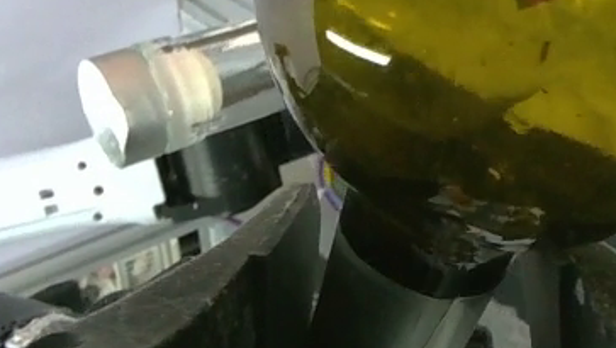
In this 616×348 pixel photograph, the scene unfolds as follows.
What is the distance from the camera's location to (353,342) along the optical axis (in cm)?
12.4

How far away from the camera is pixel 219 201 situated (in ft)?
1.613

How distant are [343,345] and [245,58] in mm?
131

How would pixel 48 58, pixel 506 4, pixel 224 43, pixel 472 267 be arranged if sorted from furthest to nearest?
pixel 48 58
pixel 224 43
pixel 472 267
pixel 506 4

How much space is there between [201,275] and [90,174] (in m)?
0.404

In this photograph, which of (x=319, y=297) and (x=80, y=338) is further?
(x=319, y=297)

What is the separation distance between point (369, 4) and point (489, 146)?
0.071ft

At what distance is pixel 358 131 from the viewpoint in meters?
0.093

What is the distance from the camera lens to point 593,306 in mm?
81

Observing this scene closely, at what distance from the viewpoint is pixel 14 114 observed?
0.757 metres

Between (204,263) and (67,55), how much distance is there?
0.689 metres

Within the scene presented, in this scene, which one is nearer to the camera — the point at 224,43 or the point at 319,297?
the point at 319,297

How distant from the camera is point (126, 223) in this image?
502mm

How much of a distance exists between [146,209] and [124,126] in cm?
28.7

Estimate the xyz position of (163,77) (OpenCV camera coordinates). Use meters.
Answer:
(-0.040, -0.028, 0.222)

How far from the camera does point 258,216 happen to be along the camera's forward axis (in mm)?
132

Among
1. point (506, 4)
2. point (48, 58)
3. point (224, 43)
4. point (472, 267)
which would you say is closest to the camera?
point (506, 4)

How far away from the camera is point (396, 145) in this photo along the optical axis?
0.090 metres

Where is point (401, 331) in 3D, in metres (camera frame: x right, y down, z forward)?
(0.015, 0.025, 0.119)

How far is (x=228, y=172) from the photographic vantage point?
19.11 inches

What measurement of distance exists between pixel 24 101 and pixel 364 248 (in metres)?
0.699

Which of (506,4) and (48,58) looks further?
(48,58)

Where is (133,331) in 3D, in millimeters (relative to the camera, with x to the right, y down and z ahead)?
(-18, 16, 84)
